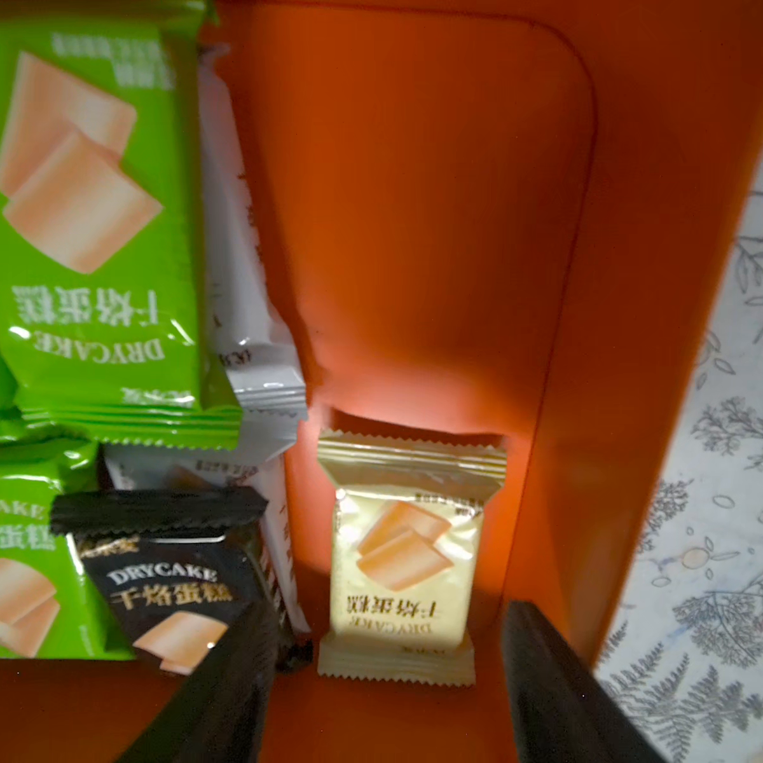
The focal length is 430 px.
Q: Given the fingertips' 4 centimeters straight-line range, does the black packet at (172, 554) lie out of range? True or false?
A: True.
Q: With fingertips that can travel 20 centimeters in a straight line, would the gripper fail to reach the green packet at (20, 602)? True or false?
A: False.
Q: In this image, would the green packet at (20, 602) be right or left of the white packet at (252, 337)?
A: Left.
